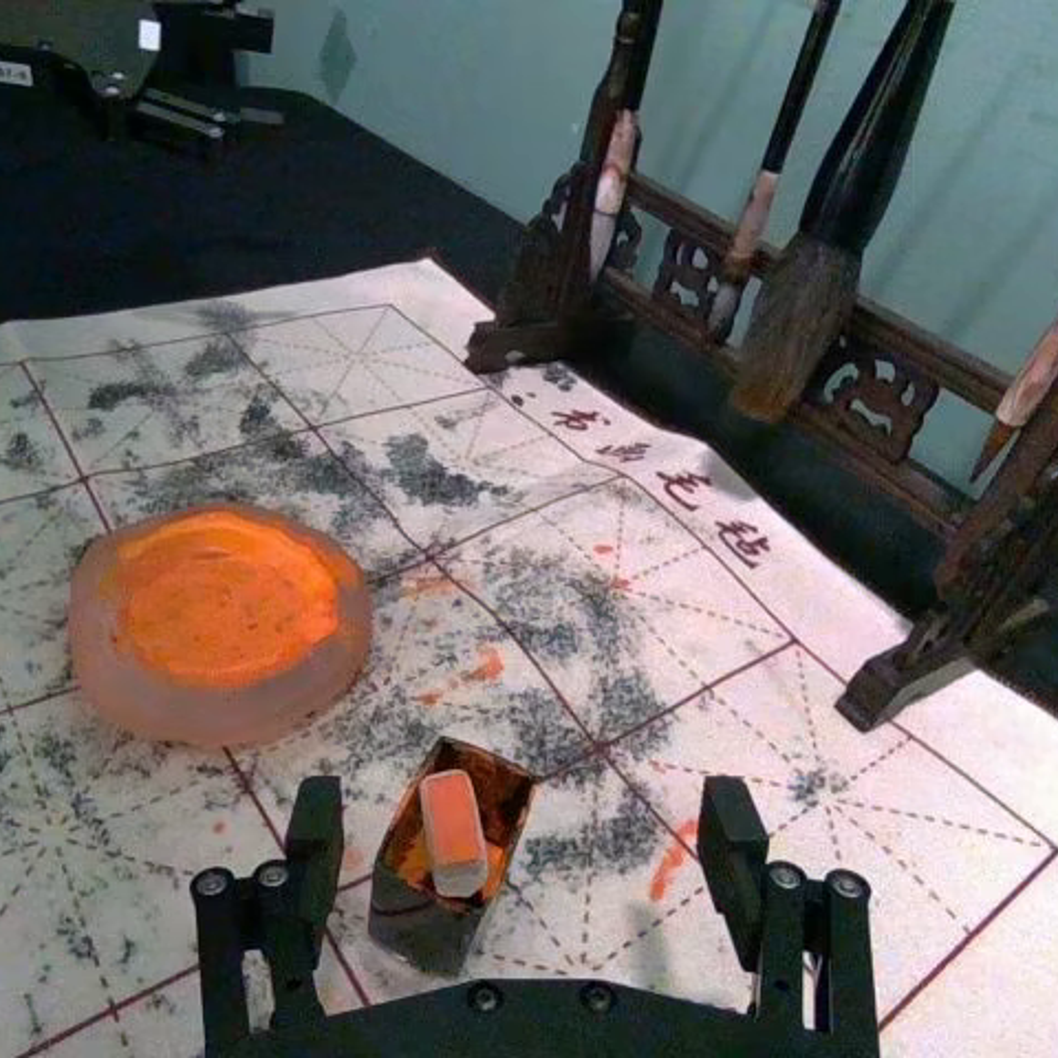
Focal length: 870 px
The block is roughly 1.1 centimeters across.
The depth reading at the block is 16.3 centimeters.
